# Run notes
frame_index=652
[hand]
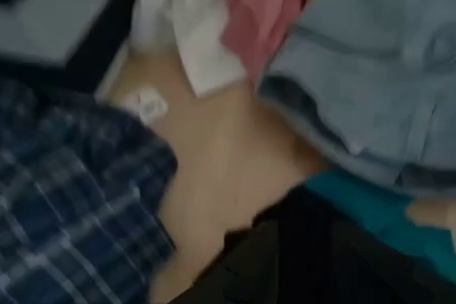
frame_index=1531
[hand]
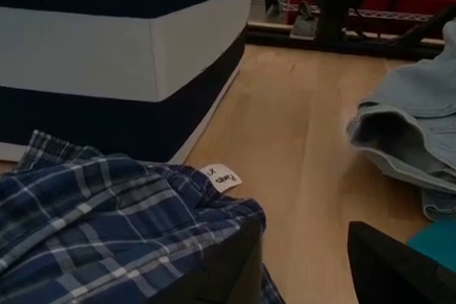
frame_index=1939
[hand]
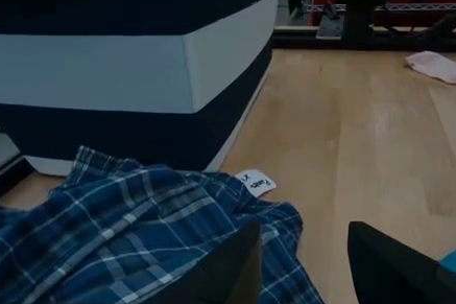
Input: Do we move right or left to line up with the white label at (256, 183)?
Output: left
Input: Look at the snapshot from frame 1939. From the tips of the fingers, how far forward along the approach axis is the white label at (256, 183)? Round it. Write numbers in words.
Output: twenty-two centimetres
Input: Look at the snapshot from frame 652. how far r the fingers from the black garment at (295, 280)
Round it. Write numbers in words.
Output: twenty-one centimetres
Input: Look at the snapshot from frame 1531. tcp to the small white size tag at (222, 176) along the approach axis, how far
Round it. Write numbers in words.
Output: twenty-two centimetres
